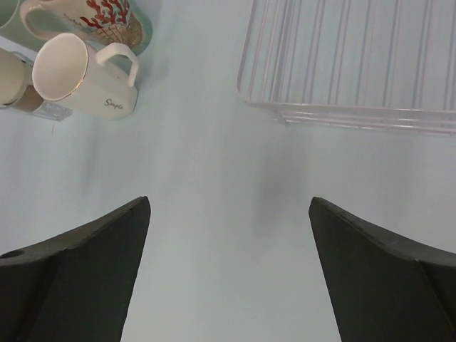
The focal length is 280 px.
fingertip plane to the dish rack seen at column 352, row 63 (mm): 228
jaw tip to the mug seen at column 98, row 82 distance (mm): 270
the dish rack L-R distance from jaws (mm): right by 146
